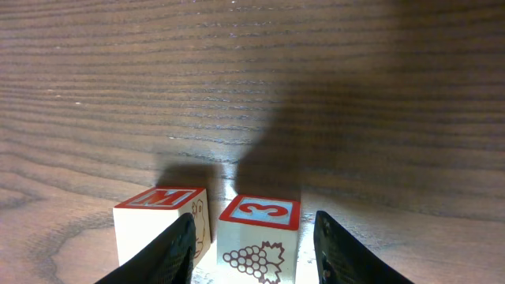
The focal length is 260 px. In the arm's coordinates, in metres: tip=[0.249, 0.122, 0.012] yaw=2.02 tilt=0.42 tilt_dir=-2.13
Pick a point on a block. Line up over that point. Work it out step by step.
Block: at (258, 222)
Where the gripper would land: (249, 234)
Error right in the picture ~ 0.004 m
Error up in the picture ~ 0.005 m
Picture right, in the arm's axes = (cos(yaw), sin(yaw)) = (cos(2.02), sin(2.02)) = (-0.434, 0.901)
Picture up, in the arm's axes = (-sin(yaw), cos(yaw)) = (-0.901, -0.434)
Move = error right * picture right + error up * picture up = 0.004 * (-0.434, 0.901) + 0.005 * (-0.901, -0.434) = (-0.006, 0.001) m
Goal = tip + move = (0.249, 0.122) + (-0.006, 0.001) = (0.243, 0.123) m
Distance to move = sqrt((-0.006)**2 + 0.001**2) = 0.006 m
Lined up to begin with (within 0.02 m)? 0.006 < 0.02, so yes
